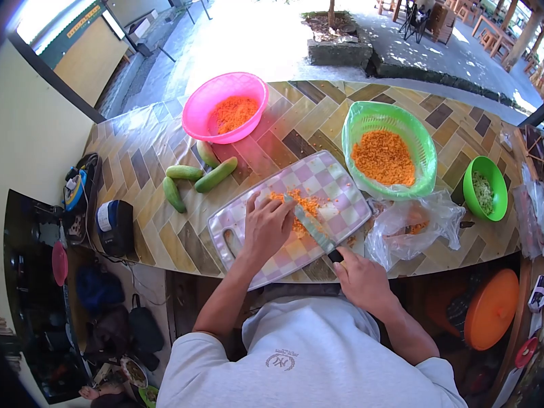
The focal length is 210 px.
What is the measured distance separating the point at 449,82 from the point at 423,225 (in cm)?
292.1

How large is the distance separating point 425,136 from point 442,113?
0.314 meters

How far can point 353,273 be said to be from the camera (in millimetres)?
319

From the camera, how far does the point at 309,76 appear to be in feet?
6.145

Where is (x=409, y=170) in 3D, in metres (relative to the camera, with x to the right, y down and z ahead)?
(0.327, -0.078, 0.417)

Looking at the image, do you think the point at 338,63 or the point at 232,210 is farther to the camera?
the point at 338,63

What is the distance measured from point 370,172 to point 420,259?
0.851ft

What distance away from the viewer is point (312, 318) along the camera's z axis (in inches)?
13.28

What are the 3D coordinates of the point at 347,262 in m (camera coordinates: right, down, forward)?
(0.132, 0.105, 0.344)

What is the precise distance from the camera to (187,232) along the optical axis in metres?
0.520

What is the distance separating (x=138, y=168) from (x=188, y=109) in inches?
10.84

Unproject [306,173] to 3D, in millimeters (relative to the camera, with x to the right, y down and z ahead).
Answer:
(83, -74, 495)

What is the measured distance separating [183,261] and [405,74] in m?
2.774

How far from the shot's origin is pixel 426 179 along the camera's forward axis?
0.345 meters

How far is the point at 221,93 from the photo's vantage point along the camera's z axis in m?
0.592

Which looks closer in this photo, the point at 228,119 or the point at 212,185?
the point at 212,185

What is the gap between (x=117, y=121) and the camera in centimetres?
71.1

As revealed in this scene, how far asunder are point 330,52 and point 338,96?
1674 mm

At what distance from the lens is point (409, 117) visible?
0.383 m

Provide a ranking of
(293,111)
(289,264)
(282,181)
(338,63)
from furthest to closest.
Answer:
(338,63)
(293,111)
(282,181)
(289,264)

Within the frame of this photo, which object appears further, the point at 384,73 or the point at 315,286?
the point at 384,73

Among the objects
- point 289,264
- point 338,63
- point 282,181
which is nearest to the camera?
point 289,264

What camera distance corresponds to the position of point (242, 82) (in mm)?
554
